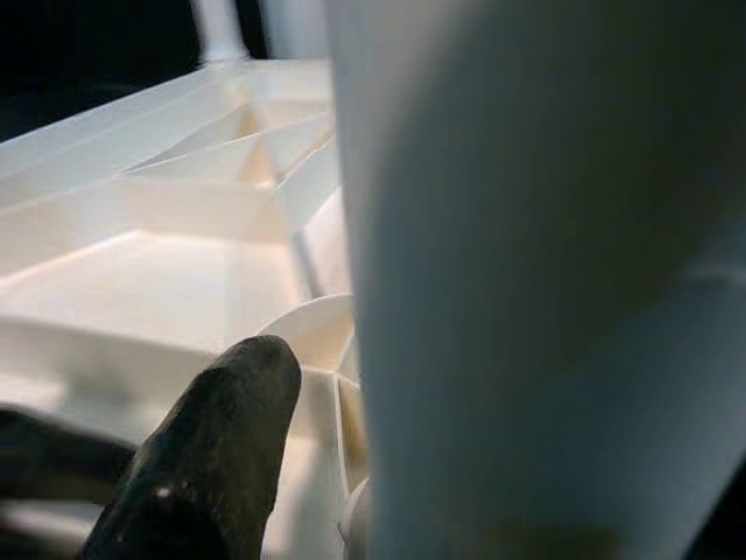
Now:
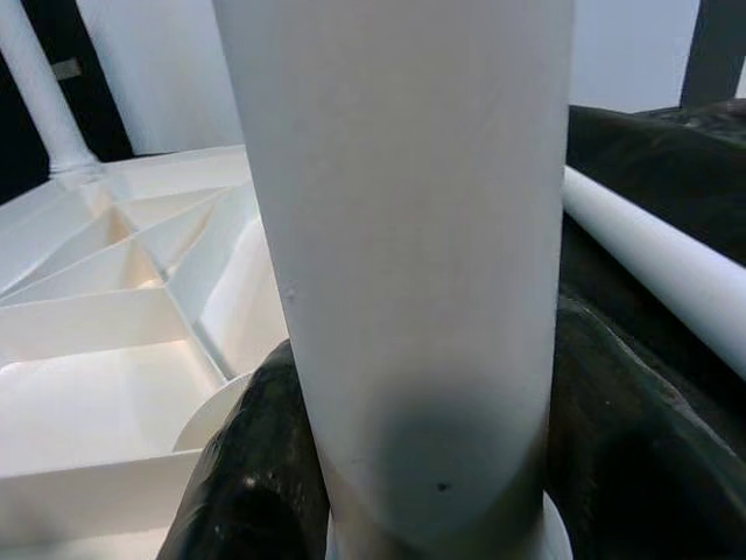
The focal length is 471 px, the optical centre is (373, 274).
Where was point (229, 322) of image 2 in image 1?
[330, 241]
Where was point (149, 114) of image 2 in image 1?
[303, 15]
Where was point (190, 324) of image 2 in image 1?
[293, 233]
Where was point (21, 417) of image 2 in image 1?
[133, 278]
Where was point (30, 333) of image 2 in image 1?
[155, 205]
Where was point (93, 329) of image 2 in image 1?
[207, 215]
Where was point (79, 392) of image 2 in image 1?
[183, 271]
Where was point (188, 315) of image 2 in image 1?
[293, 223]
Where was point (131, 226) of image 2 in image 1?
[260, 124]
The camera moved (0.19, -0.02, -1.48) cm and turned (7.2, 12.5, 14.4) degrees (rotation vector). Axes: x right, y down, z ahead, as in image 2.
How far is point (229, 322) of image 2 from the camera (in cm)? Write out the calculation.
Match in image 1: (330, 241)
Lens distortion: small
With the camera's turn undone = (330, 241) rotated by (-7.2, -12.5, -14.4) degrees = (224, 325)
Parallax in x = 224 - 229 = -5 px, too small to triangulate
Estimated depth ≈ 26.1 cm
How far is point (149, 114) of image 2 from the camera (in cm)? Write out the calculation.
Match in image 1: (303, 15)
Lens distortion: small
With the camera's turn undone = (303, 15) rotated by (-7.2, -12.5, -14.4) degrees = (143, 110)
Parallax in x = 143 - 149 = -6 px, too small to triangulate
Estimated depth ≈ 51.8 cm
